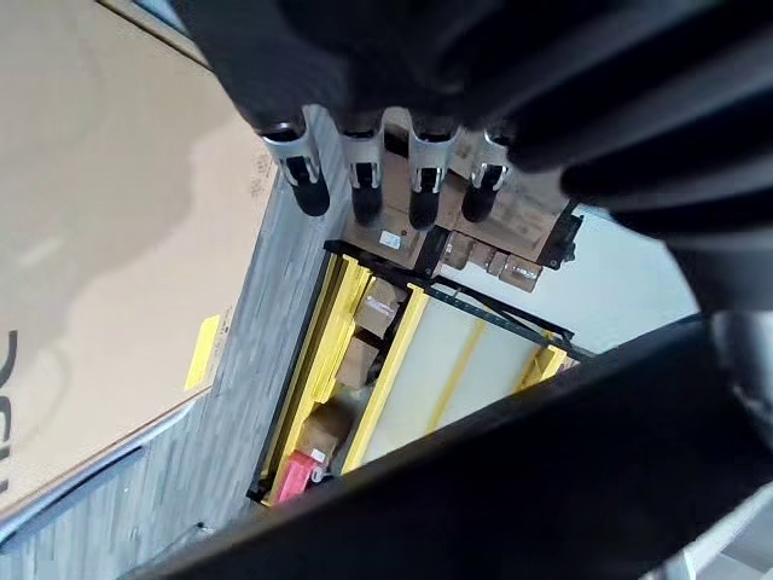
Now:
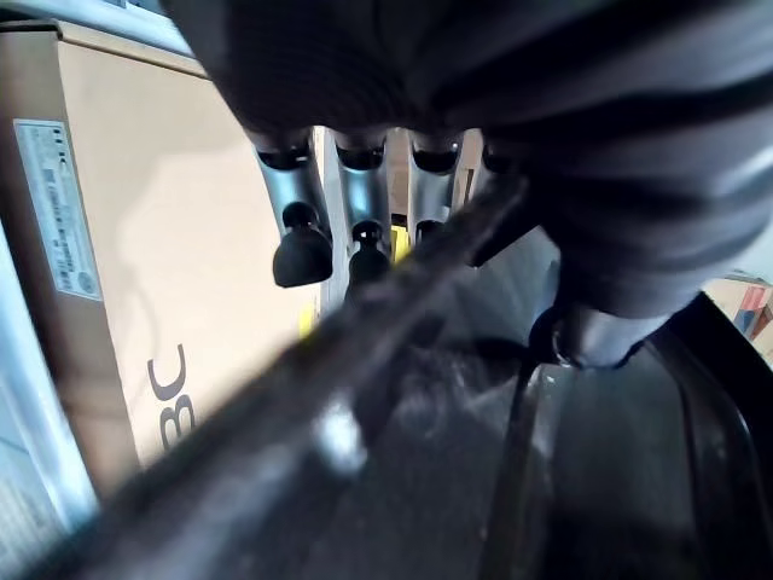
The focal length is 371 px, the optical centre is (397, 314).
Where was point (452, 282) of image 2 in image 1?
moved
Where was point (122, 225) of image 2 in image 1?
out of view
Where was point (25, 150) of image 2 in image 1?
out of view
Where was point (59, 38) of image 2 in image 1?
out of view
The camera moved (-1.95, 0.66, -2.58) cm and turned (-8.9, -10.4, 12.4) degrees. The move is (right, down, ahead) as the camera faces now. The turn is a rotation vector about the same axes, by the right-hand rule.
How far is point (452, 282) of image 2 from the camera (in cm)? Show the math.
In image 1: it moved, so can't triangulate
Depth by eye ≈ 7.8 cm
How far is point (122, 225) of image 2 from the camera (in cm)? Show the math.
In image 1: out of view, so can't triangulate
Depth by eye ≈ 27.1 cm
